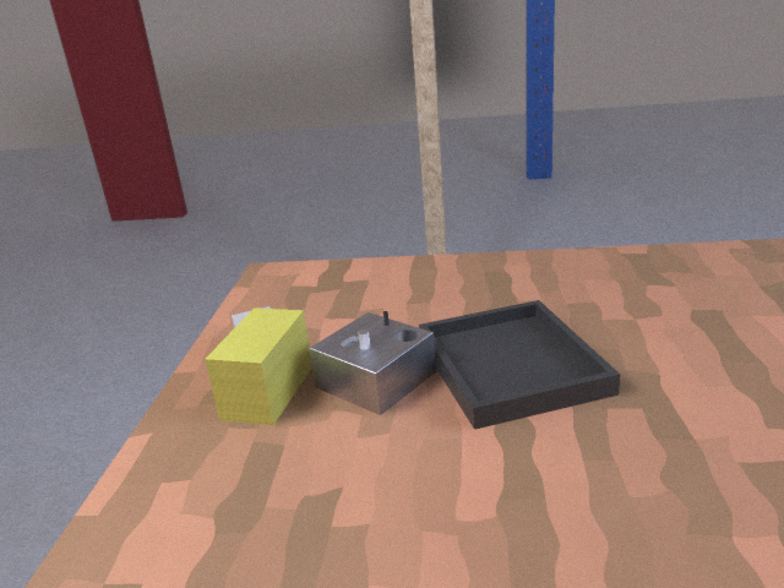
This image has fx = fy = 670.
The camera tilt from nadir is 64°.
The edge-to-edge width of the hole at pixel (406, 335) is 20 mm.
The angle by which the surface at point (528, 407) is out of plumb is 0°.
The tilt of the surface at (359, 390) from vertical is 0°.
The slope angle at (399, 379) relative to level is 90°.
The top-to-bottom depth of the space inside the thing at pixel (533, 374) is 13 mm.
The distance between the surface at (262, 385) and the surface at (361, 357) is 82 mm.
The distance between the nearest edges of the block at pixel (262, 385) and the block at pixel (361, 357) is 15 mm.
